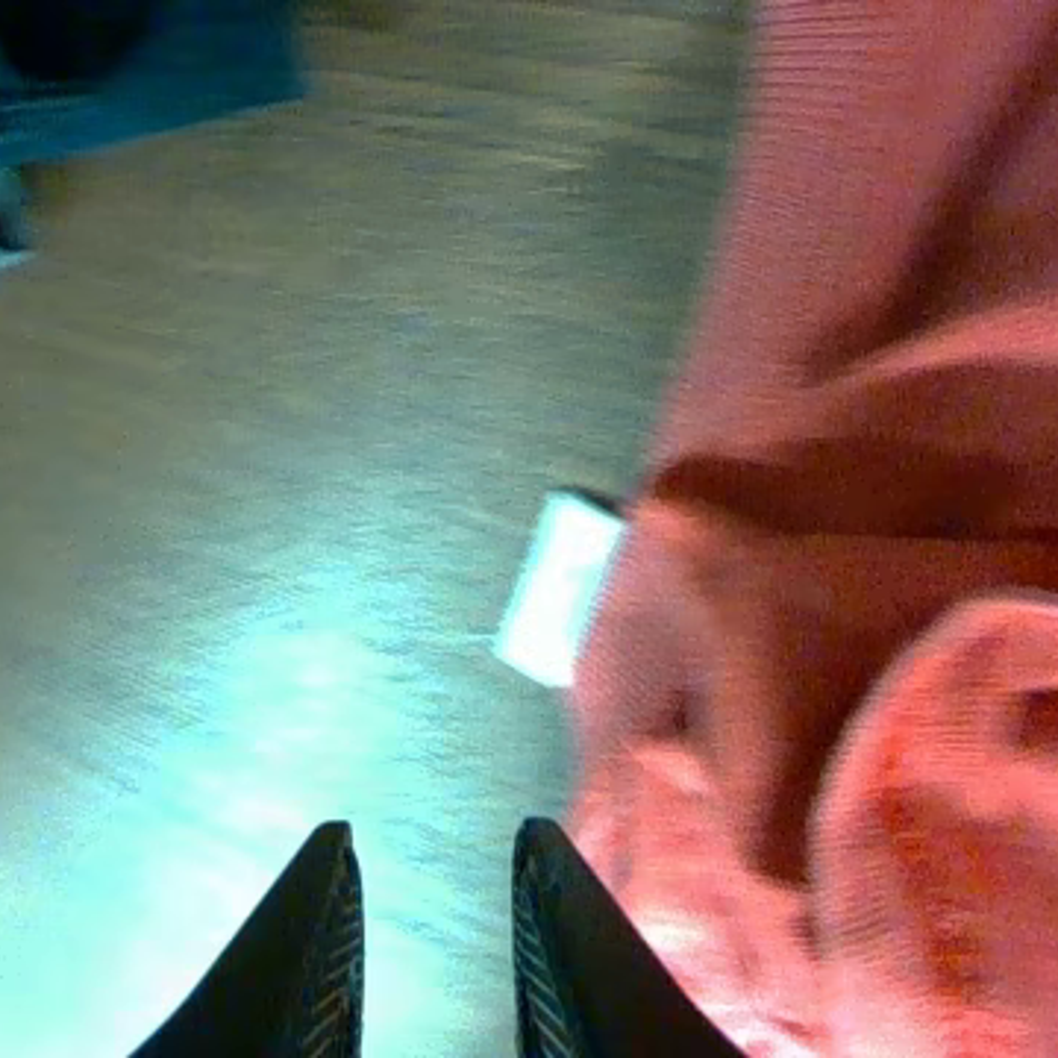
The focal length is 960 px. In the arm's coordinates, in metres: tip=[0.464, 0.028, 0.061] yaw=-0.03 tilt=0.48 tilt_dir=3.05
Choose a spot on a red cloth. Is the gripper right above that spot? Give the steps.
Red cloth: pixel (968, 451)
Spot straight below the gripper: (637, 597)
Error right in the image ≈ 0.039 m
Error up in the image ≈ 0.031 m
Image right, in the arm's axes = (cos(yaw), sin(yaw)) = (cos(-0.03), sin(-0.03)) = (1.000, -0.030)
Image up, in the arm's axes = (-sin(yaw), cos(yaw)) = (0.030, 1.000)
Move = error right × image right + error up × image up = 0.039 × (1.000, -0.030) + 0.031 × (0.030, 1.000) = (0.040, 0.030) m
New position = tip + move = (0.464, 0.028) + (0.040, 0.030) = (0.504, 0.058) m
Length of the move = √(0.040² + 0.030²) = 0.050 m
Lined up (within 0.02 m)? 0.050 ≥ 0.02, so no
